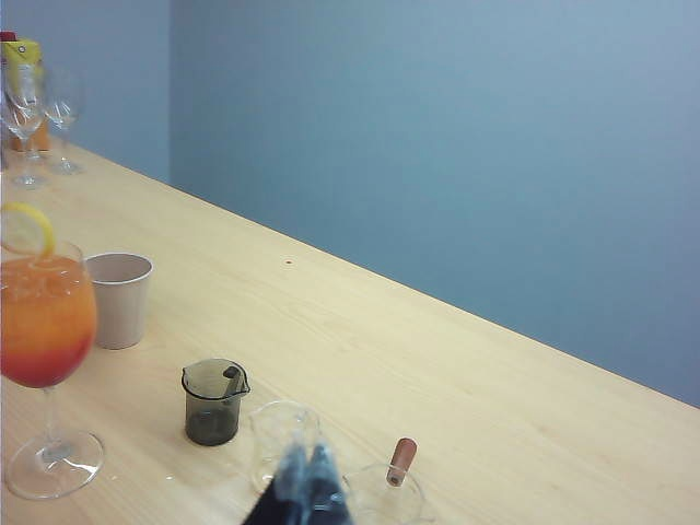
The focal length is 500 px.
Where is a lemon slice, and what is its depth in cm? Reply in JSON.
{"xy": [27, 230], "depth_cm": 35.9}
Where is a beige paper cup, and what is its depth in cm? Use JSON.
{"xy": [115, 284], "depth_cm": 53.0}
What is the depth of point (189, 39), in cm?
206.5
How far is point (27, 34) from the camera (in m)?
1.625
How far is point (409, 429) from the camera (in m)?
0.539
